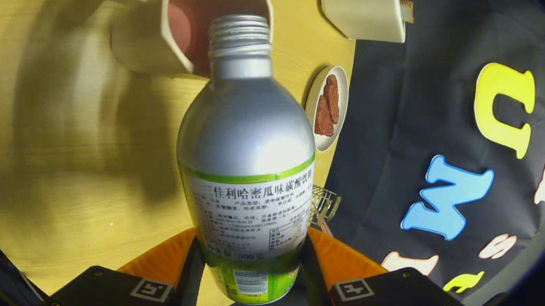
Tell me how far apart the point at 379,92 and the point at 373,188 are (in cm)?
35.4

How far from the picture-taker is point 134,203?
216 mm

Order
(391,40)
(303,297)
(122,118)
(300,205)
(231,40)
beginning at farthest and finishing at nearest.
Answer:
1. (303,297)
2. (391,40)
3. (122,118)
4. (300,205)
5. (231,40)

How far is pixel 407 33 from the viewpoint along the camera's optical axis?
1.734 feet

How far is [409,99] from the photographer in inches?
23.01

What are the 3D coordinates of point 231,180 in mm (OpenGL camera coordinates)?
(-14, -11, -78)

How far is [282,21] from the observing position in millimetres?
304

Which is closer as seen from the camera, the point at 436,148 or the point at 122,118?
the point at 122,118

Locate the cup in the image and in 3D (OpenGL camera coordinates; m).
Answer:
(176, 25), at (-0.091, 0.140, -0.169)

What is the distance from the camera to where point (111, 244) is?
0.20 metres

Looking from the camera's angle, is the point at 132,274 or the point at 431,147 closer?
the point at 132,274

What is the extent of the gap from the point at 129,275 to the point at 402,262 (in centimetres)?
90.4

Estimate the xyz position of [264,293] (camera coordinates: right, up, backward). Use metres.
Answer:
(-0.003, -0.100, -0.114)

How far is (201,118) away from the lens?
79mm

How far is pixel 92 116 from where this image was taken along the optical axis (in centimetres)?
15.5

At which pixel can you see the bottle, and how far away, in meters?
(247, 160), 0.076 meters

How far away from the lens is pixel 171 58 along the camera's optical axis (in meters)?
0.11

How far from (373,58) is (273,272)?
28.89 inches
